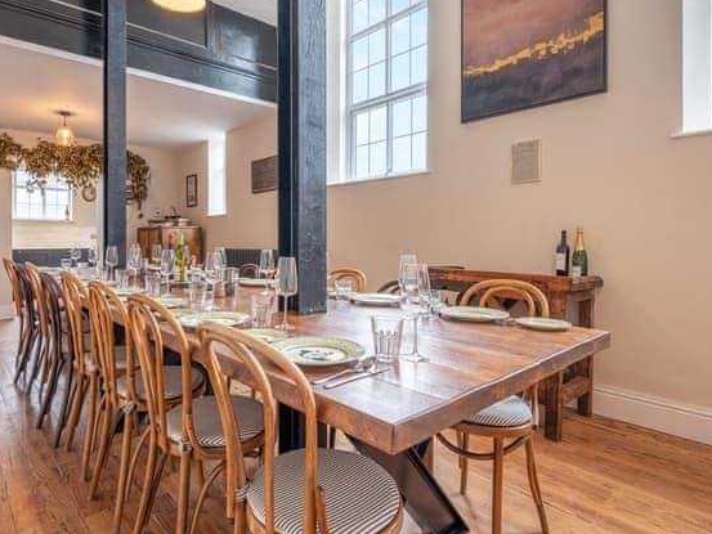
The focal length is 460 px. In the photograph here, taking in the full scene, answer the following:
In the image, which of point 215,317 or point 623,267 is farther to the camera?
point 623,267

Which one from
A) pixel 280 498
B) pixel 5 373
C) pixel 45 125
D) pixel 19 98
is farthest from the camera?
pixel 45 125

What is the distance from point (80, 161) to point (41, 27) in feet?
9.59

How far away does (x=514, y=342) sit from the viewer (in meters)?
1.48

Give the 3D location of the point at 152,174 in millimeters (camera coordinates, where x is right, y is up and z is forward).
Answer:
(-3264, 1486, 6920)

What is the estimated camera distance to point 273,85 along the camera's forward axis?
5055mm

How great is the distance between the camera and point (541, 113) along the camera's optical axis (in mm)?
3121

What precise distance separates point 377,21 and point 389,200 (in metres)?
1.81

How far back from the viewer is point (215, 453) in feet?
4.53

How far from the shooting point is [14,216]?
20.0 ft

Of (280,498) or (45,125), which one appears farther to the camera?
(45,125)

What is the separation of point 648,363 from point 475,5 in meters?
2.58

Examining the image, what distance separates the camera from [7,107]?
180 inches

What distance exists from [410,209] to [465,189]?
521 mm

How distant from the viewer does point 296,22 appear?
1.83 metres

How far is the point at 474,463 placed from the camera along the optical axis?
233 cm

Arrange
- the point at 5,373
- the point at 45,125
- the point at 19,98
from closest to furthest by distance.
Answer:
the point at 5,373 → the point at 19,98 → the point at 45,125

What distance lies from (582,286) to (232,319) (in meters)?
2.04

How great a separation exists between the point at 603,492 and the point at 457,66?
282 cm

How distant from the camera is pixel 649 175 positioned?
2.77 m

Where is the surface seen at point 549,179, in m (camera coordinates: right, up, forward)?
(1.22, 0.58, 3.12)

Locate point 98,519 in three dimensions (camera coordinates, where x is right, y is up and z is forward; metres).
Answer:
(-0.98, -0.95, 1.71)

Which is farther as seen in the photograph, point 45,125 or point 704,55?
point 45,125
